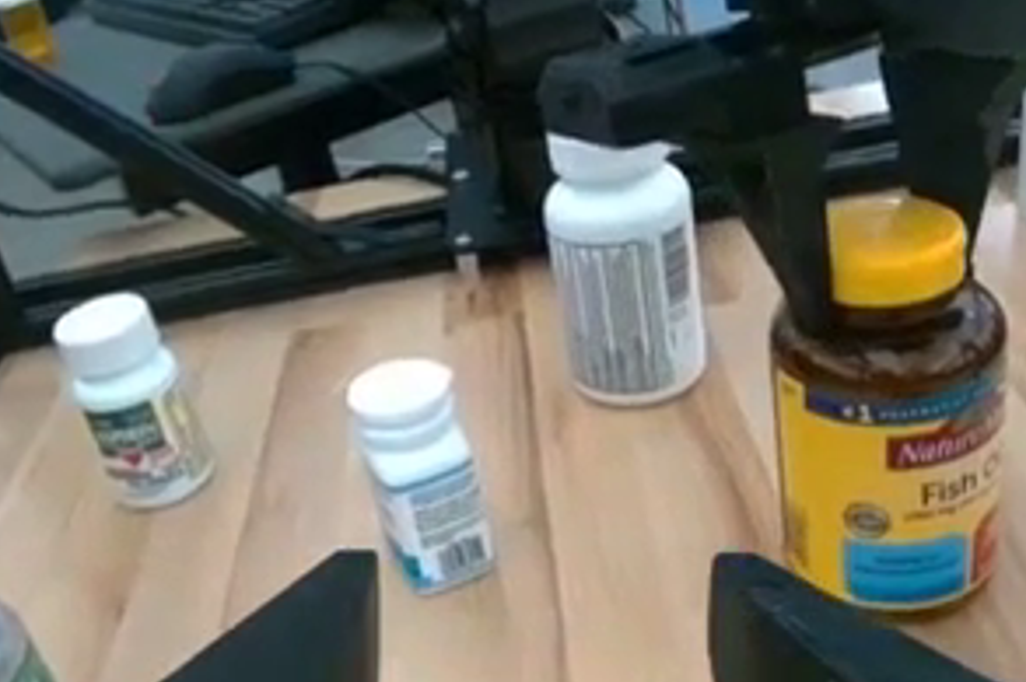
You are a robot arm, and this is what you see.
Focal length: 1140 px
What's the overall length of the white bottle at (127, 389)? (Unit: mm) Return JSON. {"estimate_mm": 101}
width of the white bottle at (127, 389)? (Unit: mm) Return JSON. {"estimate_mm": 44}
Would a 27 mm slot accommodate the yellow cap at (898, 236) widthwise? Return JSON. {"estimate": false}
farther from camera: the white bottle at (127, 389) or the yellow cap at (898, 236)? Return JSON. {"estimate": "white bottle"}
